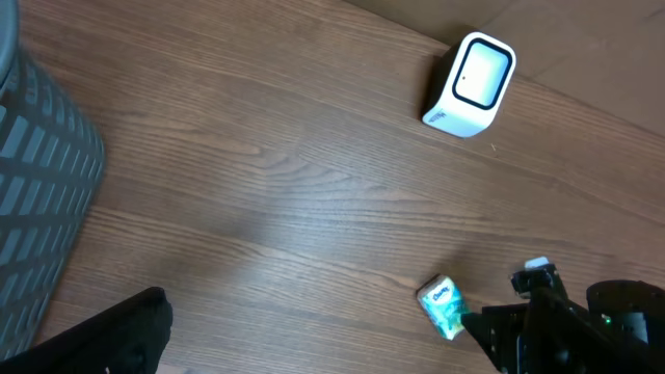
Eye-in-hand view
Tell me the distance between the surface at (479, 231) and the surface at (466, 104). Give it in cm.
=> 19.7
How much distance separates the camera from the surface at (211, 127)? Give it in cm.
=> 43.6
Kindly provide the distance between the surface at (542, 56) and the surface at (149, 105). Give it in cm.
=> 57.3
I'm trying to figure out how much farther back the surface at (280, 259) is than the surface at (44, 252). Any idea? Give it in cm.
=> 14.7
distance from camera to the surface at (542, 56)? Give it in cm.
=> 51.9
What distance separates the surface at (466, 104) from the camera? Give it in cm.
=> 46.4
